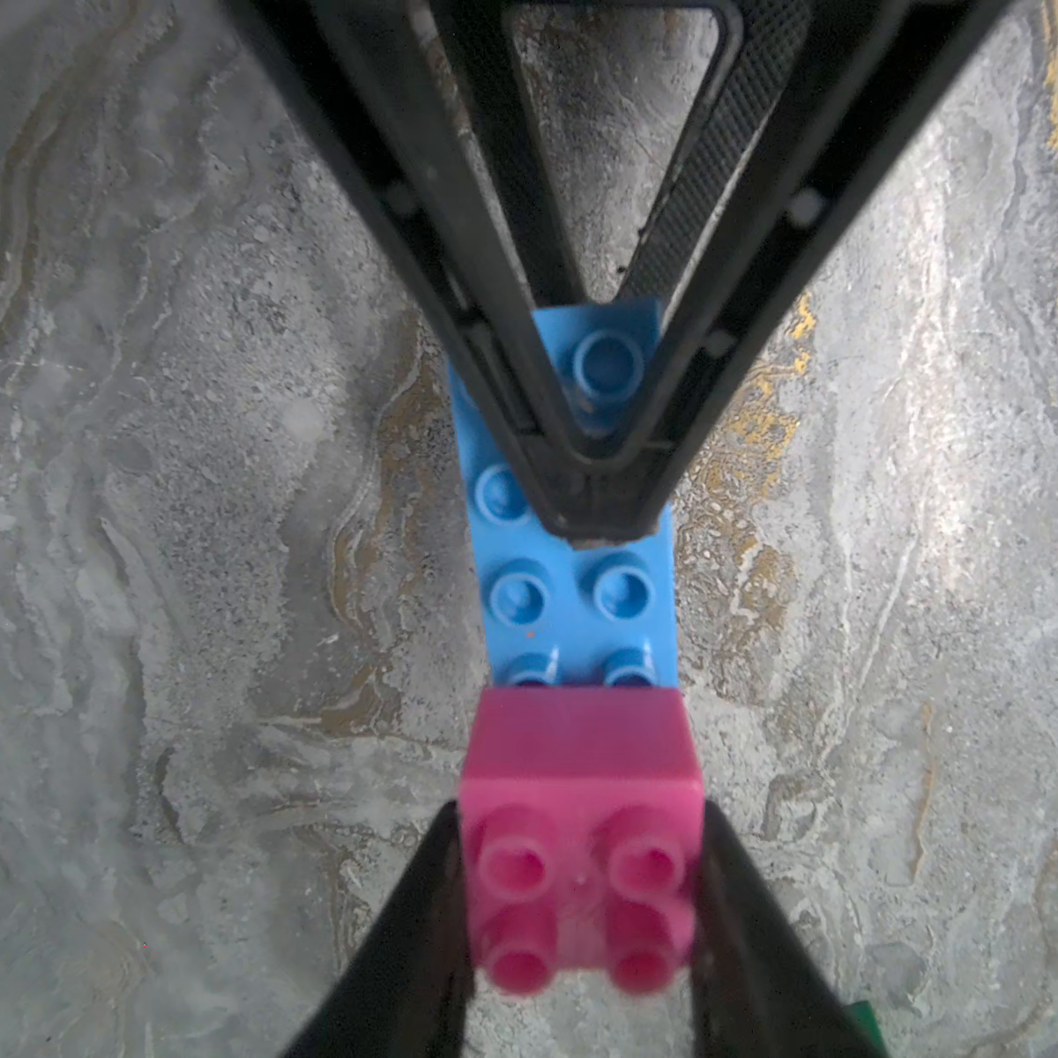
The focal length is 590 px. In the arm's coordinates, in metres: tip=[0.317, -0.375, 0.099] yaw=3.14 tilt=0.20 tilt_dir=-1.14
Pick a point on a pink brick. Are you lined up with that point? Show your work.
Pink brick: pixel (582, 796)
Spot straight below the gripper: (586, 836)
Error right in the picture ≈ 0.001 m
Error up in the picture ≈ 0.019 m
Picture right, in the arm's axes = (cos(yaw), sin(yaw)) = (cos(3.14), sin(3.14)) = (-1.000, 0.002)
Picture up, in the arm's axes = (-sin(yaw), cos(yaw)) = (-0.002, -1.000)
Move = error right * picture right + error up * picture up = 0.001 * (-1.000, 0.002) + 0.019 * (-0.002, -1.000) = (-0.001, -0.019) m
New position = tip + move = (0.317, -0.375) + (-0.001, -0.019) = (0.316, -0.394) m
Distance to move = sqrt((-0.001)^2 + (-0.019)^2) = 0.019 m
Lined up (within 0.02 m)? 0.019 < 0.02, so yes
